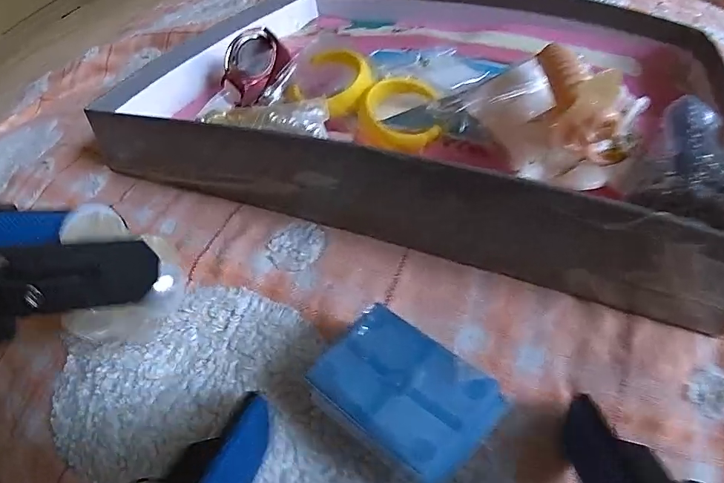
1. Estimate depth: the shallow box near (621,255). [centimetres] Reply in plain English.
The shallow box near (621,255) lies at roughly 11.9 centimetres from the camera.
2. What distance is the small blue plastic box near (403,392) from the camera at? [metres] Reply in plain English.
The small blue plastic box near (403,392) appears at a camera distance of 0.104 metres.
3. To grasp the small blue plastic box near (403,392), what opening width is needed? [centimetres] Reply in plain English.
The real width of the small blue plastic box near (403,392) is roughly 2.9 centimetres.
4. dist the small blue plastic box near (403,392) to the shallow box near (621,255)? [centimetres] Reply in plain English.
Straight-line distance, the small blue plastic box near (403,392) to the shallow box near (621,255): 7.1 centimetres.
